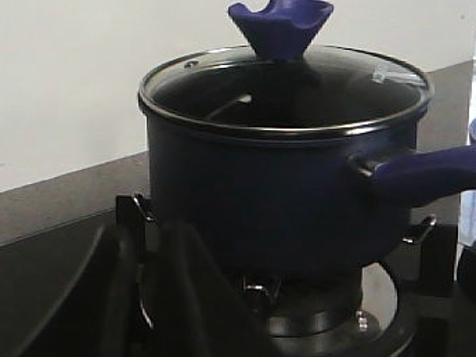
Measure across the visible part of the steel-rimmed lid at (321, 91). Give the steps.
Physical size ≈ 16.0 cm
Opposite edges: (139, 95), (432, 90)
Size in pixels = √((432 - 139)² + (95 - 90)²) = 293 px
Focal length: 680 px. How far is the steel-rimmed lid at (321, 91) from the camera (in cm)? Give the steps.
Distance from the camera = focal length × physical size / size in pixels = 680 × 16.0 / 293 = 37.1 cm
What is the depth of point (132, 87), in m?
0.67
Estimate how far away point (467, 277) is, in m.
0.47
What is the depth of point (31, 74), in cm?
60.4
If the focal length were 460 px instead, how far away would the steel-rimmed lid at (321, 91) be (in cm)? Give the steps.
Distance from the camera = focal length × physical size / size in pixels = 460 × 16.0 / 293 = 25.1 cm
